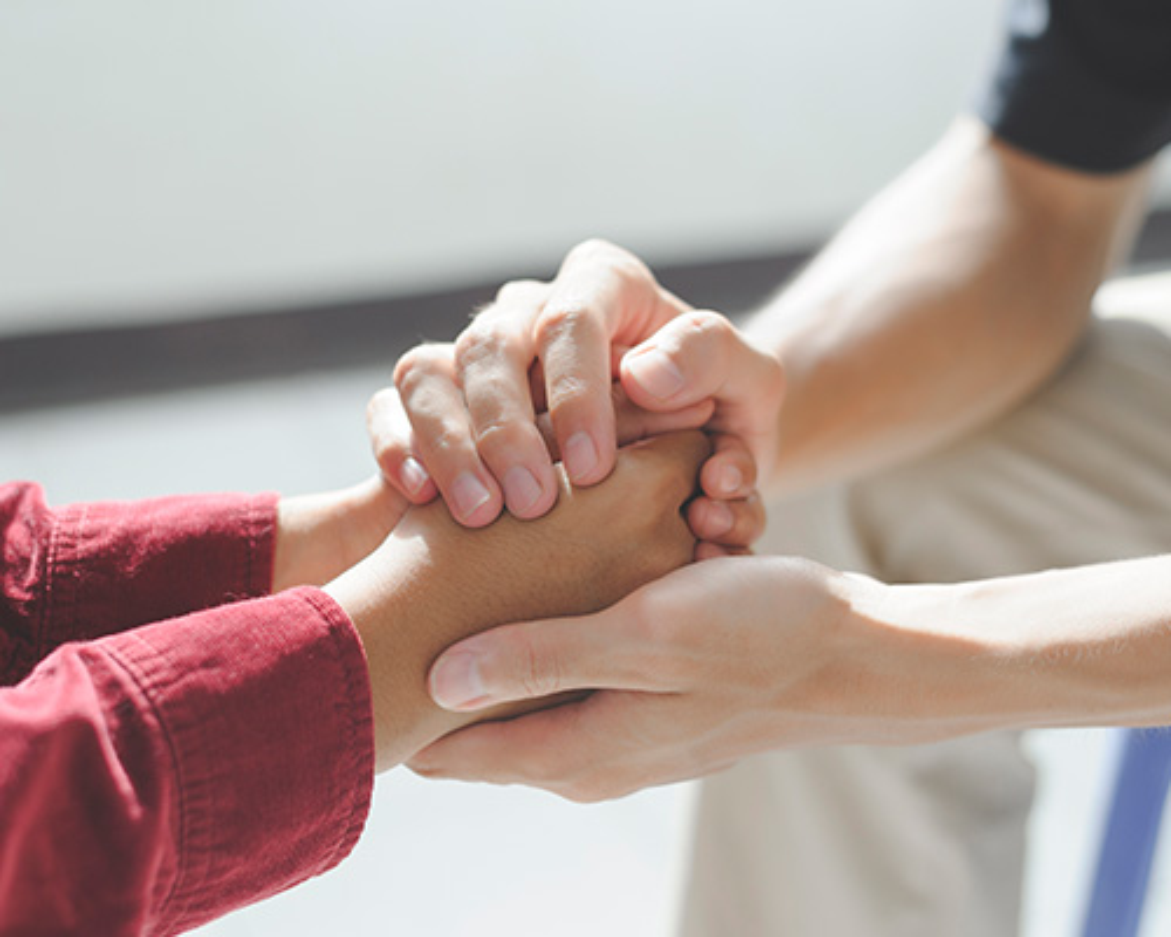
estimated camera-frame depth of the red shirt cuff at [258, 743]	70.1 centimeters.
